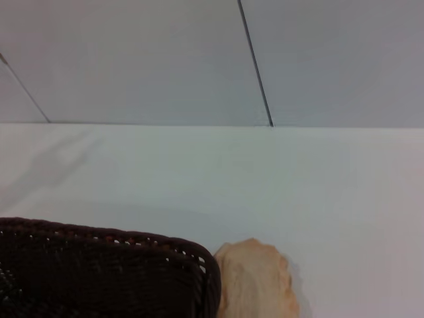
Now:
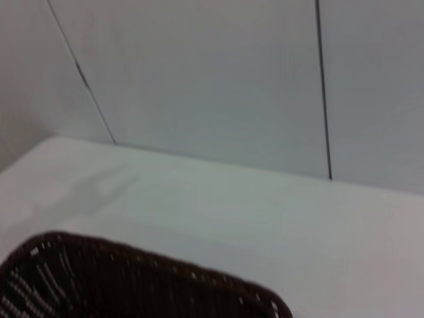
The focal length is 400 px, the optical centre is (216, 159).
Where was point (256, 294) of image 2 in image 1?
[183, 251]
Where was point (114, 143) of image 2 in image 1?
[49, 122]
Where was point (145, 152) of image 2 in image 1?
[81, 128]
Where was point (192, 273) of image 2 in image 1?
[115, 240]
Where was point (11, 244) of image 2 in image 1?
out of view
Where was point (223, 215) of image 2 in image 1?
[164, 180]
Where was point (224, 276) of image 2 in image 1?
[148, 237]
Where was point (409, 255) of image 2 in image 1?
[351, 191]
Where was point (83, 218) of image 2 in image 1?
[17, 204]
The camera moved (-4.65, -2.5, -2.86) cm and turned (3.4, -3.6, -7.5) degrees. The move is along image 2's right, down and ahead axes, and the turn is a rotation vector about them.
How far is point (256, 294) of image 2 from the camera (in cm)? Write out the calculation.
In image 1: (183, 251)
Lens distortion: small
Without the rotation = (183, 251) rotated by (-3.4, 3.6, 7.5) degrees = (194, 272)
Disparity in x = 194 - 256 = -62 px
Pixels from centre = 194 - 216 = -22 px
Depth = (focal length * move right - pixels from centre * move ahead) / disparity = (400 * (-4.65) - (-22) * (-2.86)) / (-62) = (-1860 - 62.92) / (-62) = -1922.92 / (-62) = 31.0 cm
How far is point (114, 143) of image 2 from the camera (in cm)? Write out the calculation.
In image 1: (49, 122)
Lens distortion: small
Without the rotation = (49, 122) rotated by (-3.4, 3.6, 7.5) degrees = (83, 127)
Disparity in x = 83 - 114 = -31 px
Pixels from centre = 83 - 216 = -133 px
Depth = (focal length * move right - pixels from centre * move ahead) / disparity = (400 * (-4.65) - (-133) * (-2.86)) / (-31) = (-1860 - 380.38) / (-31) = -2240.38 / (-31) = 72.3 cm
